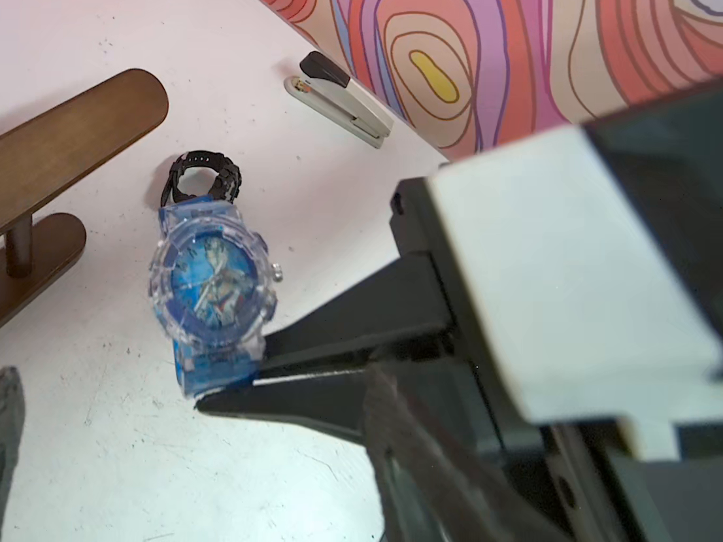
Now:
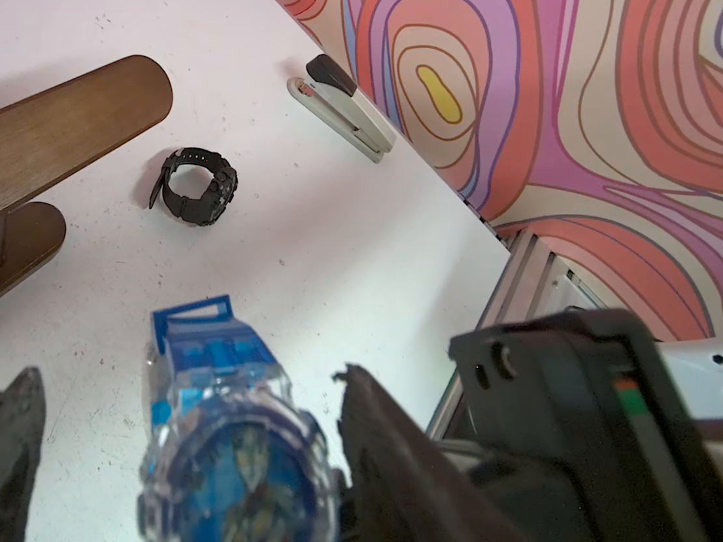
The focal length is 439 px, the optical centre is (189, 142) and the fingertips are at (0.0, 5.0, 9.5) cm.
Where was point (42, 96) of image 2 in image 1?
[52, 112]
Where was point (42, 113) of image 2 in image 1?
[53, 127]
